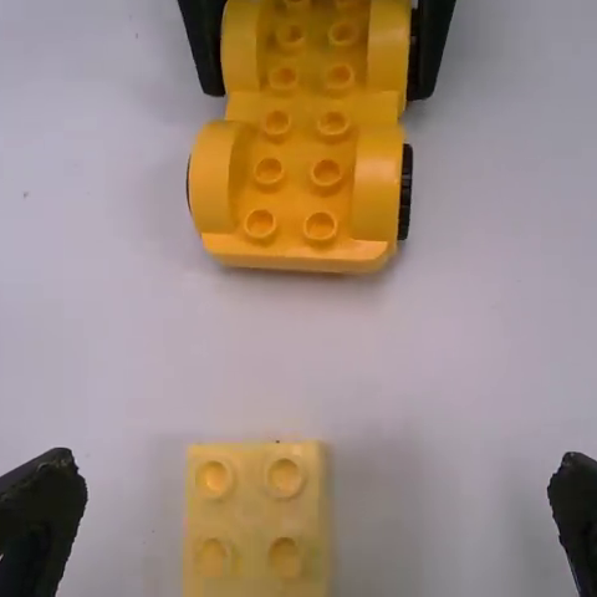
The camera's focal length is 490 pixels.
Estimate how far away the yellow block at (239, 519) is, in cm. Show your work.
Physical size ≈ 3.3 cm
Edges: (187, 519), (327, 519)
Size in pixels = 327 - 187 = 140 px
Distance = focal length × physical size / size in pixels = 490 × 3.3 / 140 = 11.6 cm
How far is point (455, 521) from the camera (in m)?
0.123
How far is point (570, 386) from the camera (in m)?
0.130
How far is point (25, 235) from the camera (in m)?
0.169
